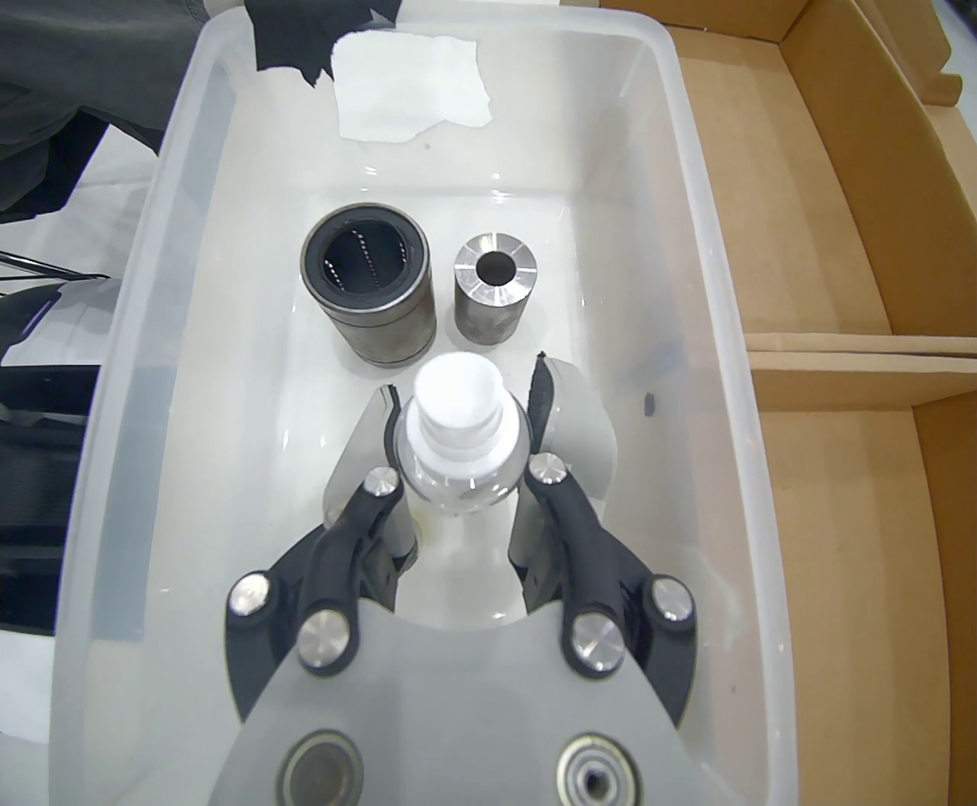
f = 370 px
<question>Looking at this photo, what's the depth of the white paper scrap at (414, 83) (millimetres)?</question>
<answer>That's 169 mm.</answer>
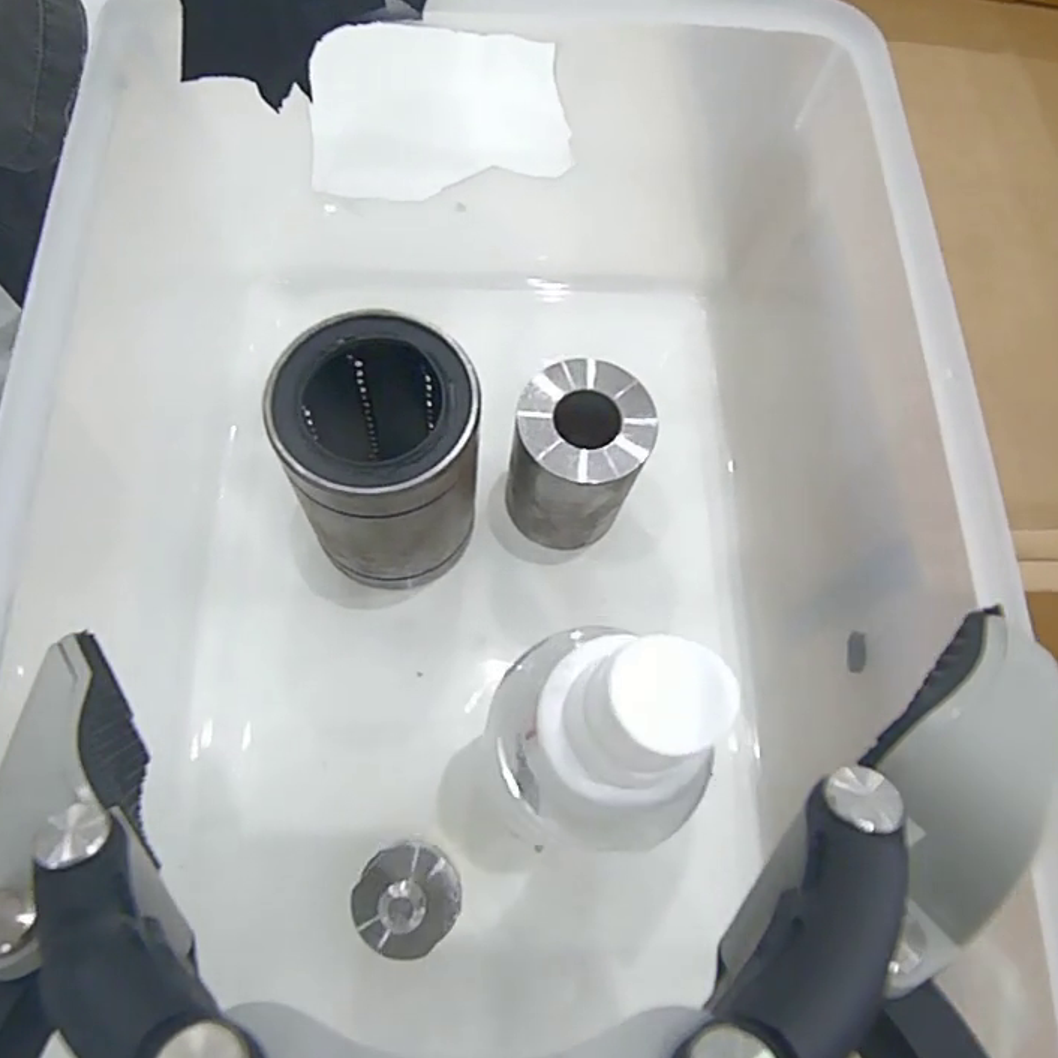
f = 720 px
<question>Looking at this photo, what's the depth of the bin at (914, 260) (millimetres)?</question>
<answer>That's 154 mm.</answer>
